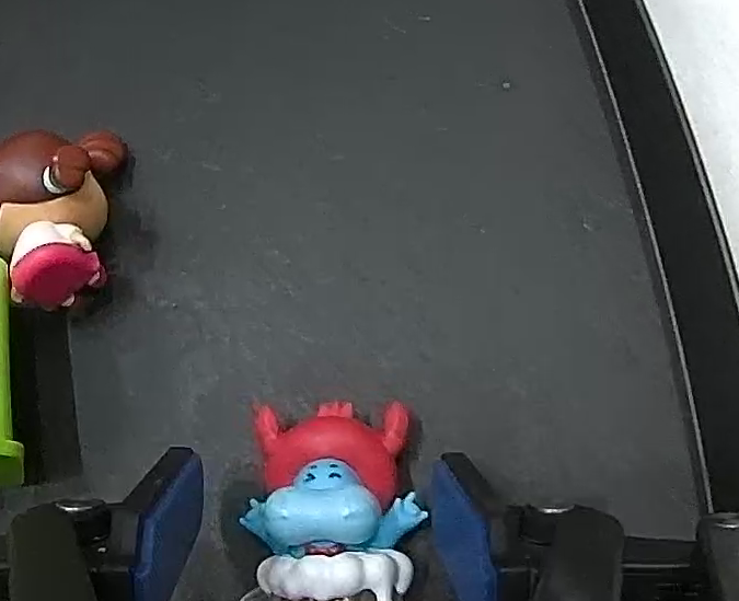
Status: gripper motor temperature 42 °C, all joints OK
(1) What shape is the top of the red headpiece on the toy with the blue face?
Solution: It is rounded like a dome, with a few bits sticking up from it.
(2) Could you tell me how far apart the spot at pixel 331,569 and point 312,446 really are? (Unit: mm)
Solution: 27 millimeters
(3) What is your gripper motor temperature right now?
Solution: My gripper motor temperature is 42 °C.
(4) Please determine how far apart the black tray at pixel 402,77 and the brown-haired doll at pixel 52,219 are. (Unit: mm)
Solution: 95 millimeters
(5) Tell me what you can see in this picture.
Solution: I see two small toy figures on a dark surface, one near my gripper fingers and the other at the left, with part of something green at the left edge.
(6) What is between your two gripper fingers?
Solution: A toy figure with a blue face is between them.
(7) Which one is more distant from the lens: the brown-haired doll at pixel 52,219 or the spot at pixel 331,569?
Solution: the brown-haired doll
